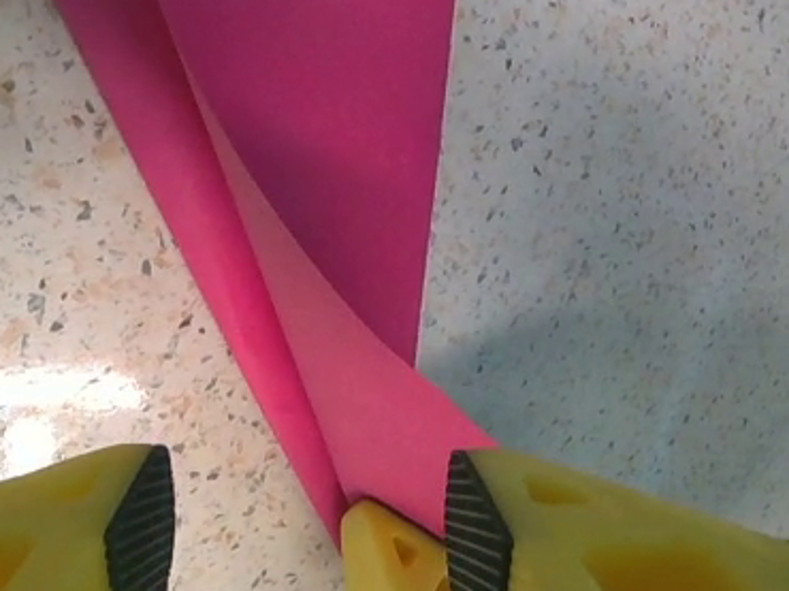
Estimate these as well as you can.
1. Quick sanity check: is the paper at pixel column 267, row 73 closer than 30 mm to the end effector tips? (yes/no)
No
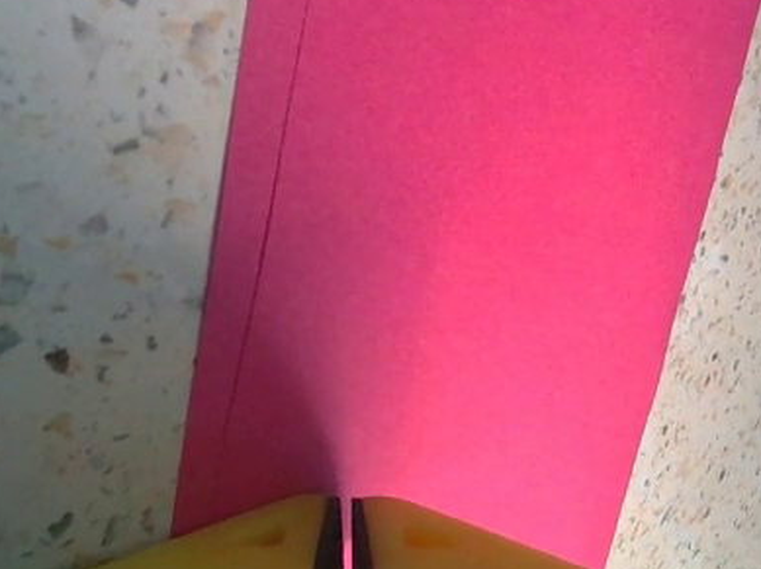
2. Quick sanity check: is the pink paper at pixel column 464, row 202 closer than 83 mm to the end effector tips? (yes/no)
Yes
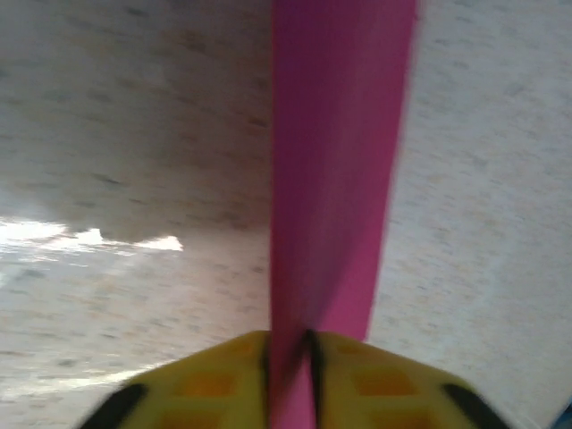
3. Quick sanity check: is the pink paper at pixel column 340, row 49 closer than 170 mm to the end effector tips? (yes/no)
Yes
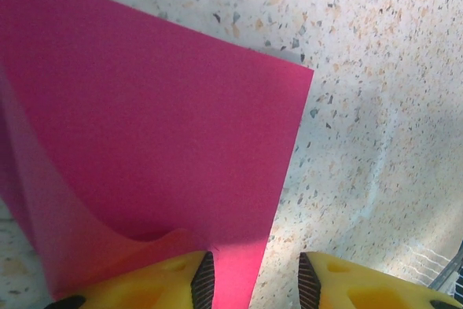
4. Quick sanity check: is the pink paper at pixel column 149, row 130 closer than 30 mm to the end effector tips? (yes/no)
No
